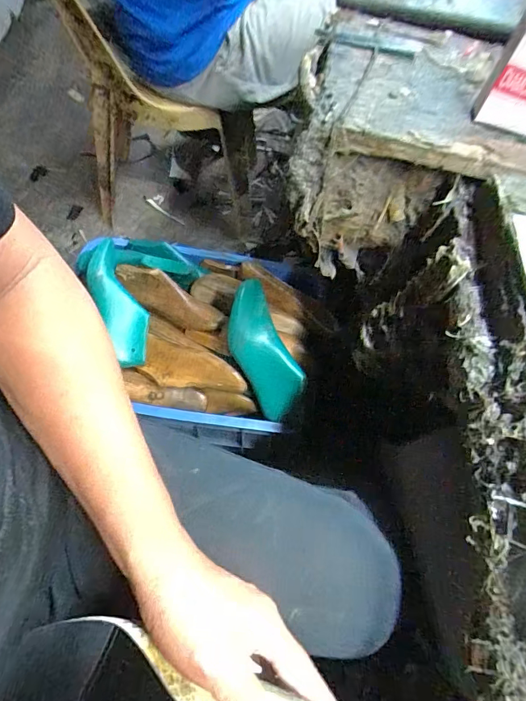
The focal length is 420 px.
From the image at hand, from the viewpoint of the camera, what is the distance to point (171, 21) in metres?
0.719

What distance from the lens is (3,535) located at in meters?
0.241

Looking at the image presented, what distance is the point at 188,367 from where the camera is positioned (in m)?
0.694

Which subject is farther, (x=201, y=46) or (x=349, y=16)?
(x=201, y=46)

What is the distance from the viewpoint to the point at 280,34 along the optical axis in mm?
807

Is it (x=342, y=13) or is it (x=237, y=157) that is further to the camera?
(x=237, y=157)

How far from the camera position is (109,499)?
0.277 meters

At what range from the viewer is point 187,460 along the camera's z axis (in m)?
0.365

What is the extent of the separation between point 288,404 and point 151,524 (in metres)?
0.420

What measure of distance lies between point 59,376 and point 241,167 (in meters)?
1.004

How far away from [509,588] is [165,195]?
1267mm

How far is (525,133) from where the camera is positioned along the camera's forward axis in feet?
1.308

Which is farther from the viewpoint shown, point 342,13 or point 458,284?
point 342,13

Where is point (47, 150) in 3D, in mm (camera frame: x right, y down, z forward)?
(-675, -627, 1304)

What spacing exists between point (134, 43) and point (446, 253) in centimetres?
74.7

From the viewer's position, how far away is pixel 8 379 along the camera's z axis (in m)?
0.294

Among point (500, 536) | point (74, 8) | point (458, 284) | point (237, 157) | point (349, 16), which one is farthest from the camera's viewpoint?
point (237, 157)

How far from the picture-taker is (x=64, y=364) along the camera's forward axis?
0.936ft

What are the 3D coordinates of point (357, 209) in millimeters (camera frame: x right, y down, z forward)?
(102, -152, 449)

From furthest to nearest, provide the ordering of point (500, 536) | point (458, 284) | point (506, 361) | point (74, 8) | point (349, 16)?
point (74, 8) → point (349, 16) → point (458, 284) → point (506, 361) → point (500, 536)

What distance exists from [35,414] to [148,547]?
0.122m

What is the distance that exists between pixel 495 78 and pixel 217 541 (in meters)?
0.481

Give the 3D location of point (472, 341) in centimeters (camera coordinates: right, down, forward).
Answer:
(16.5, -0.7, 32.6)
